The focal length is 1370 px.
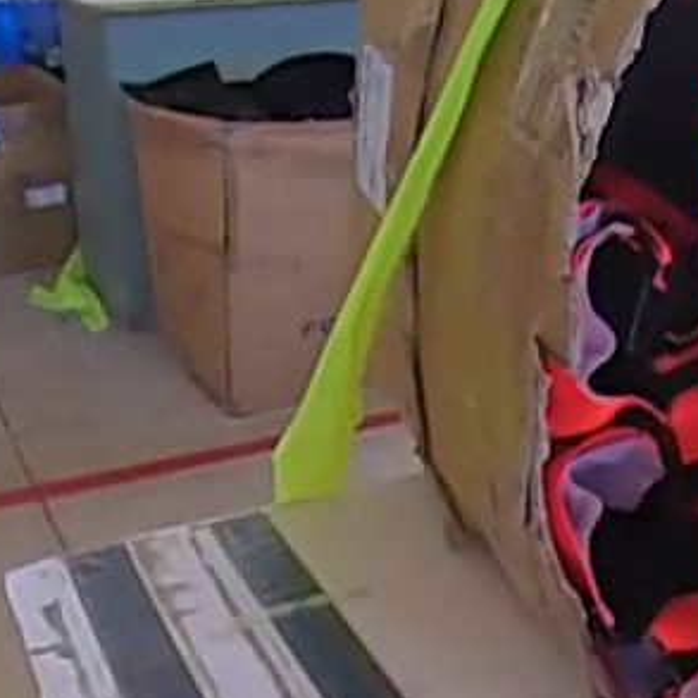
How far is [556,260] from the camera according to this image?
569mm

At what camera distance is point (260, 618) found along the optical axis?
2.678 ft

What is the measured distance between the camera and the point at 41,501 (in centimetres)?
243.0

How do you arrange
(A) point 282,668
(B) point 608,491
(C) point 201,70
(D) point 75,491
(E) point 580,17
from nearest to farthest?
(E) point 580,17
(B) point 608,491
(A) point 282,668
(D) point 75,491
(C) point 201,70

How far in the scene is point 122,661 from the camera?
0.789 m

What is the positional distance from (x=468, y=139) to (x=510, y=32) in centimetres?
7.0

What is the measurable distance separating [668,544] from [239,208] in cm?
184.7

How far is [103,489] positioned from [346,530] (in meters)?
1.610

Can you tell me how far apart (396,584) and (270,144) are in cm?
174.0

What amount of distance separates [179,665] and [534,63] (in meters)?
0.387

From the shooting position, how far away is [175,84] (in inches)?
114.65

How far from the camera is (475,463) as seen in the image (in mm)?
743

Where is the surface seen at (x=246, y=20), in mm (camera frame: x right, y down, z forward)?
(-212, -682, 2858)

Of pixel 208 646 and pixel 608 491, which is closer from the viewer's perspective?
pixel 608 491

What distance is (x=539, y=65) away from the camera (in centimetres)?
62.5

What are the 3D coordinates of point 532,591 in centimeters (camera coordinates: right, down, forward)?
(9.5, 12.6, 71.3)

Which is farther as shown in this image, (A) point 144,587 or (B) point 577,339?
(A) point 144,587

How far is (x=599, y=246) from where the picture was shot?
24.61 inches

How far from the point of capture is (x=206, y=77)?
2927 millimetres

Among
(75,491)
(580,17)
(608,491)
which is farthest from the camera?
(75,491)

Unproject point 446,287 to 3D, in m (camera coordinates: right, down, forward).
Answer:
(0.053, -0.034, 0.747)

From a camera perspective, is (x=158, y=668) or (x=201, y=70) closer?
(x=158, y=668)

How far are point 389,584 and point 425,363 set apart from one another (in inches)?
5.81
